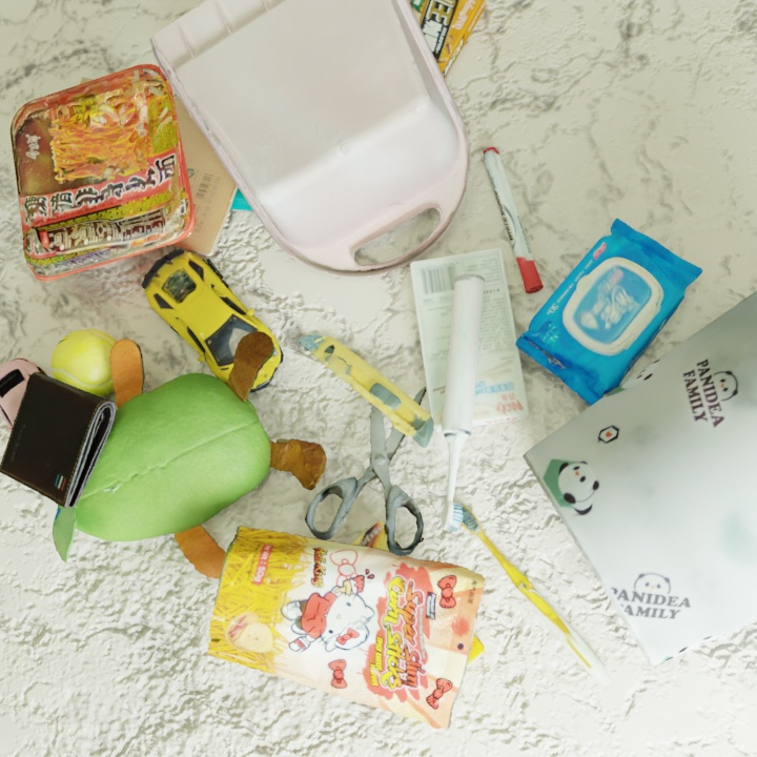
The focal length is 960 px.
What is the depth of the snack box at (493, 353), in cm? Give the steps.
Edges: (455, 254), (481, 426)
Physical size across the line of sight ≈ 15.5 cm
Size in pixels = sqrt((481 - 455)^2 + (426 - 254)^2) = 174 px
Distance = focal length * physical size / size in pixels = 960 * 15.5 / 174 = 85.5 cm
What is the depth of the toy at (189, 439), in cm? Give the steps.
Edges: (266, 335), (64, 559)
Physical size across the line of sight ≈ 26.4 cm
Size in pixels = sqrt((266 - 64)^2 + (559 - 335)^2) = 302 px
Distance = focal length * physical size / size in pixels = 960 * 26.4 / 302 = 83.9 cm
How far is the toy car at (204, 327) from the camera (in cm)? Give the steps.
Edges: (158, 259), (269, 382)
Physical size across the line of sight ≈ 15.3 cm
Size in pixels = sqrt((269 - 158)^2 + (382 - 259)^2) = 166 px
Distance = focal length * physical size / size in pixels = 960 * 15.3 / 166 = 88.5 cm
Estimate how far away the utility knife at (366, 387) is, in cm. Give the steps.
Edges: (308, 334), (431, 438)
Physical size across the line of sight ≈ 14.3 cm
Size in pixels = sqrt((431 - 308)^2 + (438 - 334)^2) = 161 px
Distance = focal length * physical size / size in pixels = 960 * 14.3 / 161 = 85.3 cm
